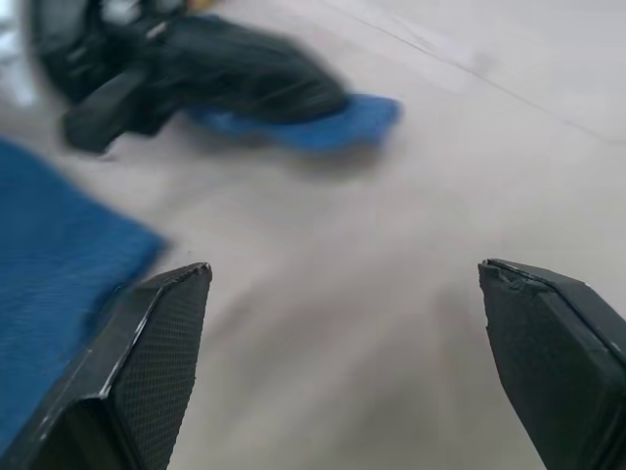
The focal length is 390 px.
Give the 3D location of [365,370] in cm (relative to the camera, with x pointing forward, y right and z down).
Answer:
(11.6, 1.7, 4.1)

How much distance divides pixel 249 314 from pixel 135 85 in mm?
95

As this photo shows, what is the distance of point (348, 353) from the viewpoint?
0.122 meters

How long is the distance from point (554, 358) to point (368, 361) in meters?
0.060

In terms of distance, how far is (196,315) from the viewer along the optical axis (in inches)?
3.56

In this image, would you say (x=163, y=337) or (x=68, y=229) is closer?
(x=163, y=337)

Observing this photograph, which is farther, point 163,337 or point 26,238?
point 26,238

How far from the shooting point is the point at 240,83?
5.71 inches

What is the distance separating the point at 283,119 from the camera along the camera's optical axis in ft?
0.505

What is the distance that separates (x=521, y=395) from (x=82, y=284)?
0.480 feet

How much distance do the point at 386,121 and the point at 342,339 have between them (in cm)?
9.5

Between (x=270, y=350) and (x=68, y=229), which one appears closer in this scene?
(x=270, y=350)

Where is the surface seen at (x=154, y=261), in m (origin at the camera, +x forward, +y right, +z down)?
(0.152, -0.061, 0.011)

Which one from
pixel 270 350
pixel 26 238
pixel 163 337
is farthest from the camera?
pixel 26 238

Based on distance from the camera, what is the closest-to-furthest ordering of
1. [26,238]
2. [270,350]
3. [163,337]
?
1. [163,337]
2. [270,350]
3. [26,238]

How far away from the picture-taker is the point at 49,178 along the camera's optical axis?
0.176 m

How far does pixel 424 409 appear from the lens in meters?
0.099

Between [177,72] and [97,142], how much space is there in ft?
0.127

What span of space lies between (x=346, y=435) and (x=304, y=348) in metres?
0.031

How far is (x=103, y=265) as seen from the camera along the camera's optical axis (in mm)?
150

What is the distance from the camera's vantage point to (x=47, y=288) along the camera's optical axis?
144mm

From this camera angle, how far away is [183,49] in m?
0.139

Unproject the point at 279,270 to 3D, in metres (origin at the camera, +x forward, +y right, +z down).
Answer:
(0.149, -0.011, 0.014)
